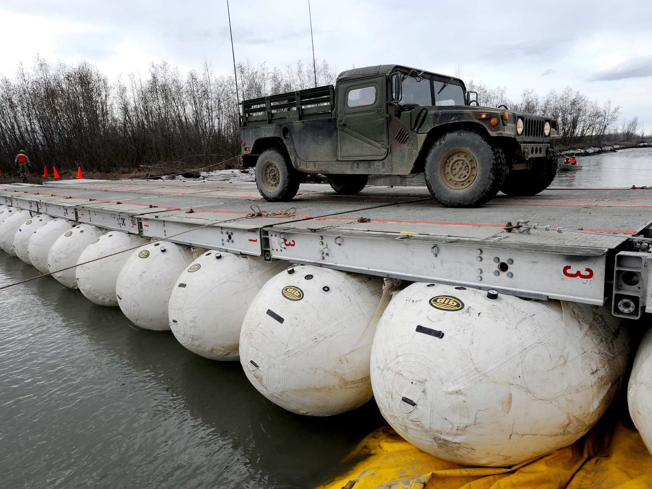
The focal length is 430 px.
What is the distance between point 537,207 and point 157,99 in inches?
1194

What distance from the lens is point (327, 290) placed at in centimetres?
387

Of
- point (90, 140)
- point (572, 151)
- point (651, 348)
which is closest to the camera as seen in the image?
point (651, 348)

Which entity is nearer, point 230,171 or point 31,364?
point 31,364

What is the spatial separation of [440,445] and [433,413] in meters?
0.25

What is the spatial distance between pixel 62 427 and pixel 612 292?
482 cm

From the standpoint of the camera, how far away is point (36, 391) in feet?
15.8

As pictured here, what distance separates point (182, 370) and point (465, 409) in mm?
3699

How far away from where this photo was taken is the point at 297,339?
3.64 meters

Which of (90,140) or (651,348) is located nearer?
(651,348)

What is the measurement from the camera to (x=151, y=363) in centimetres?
548

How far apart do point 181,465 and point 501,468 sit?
8.28 ft

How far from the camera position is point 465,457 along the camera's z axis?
9.32 ft

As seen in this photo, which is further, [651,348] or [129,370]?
[129,370]

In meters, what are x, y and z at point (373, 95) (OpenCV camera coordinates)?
(0.63, -1.99, 5.79)

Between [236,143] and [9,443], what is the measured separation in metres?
26.9

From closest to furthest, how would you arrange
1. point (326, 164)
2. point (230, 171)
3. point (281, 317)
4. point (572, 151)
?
point (281, 317) → point (326, 164) → point (230, 171) → point (572, 151)

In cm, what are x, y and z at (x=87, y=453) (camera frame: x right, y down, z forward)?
(-212, 185, 380)

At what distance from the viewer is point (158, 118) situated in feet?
96.6

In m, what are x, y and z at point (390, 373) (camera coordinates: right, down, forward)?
(0.45, 0.90, 3.01)

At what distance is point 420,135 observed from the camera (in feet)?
17.7

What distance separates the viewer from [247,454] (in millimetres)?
3768

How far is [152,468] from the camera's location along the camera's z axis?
3.59 metres
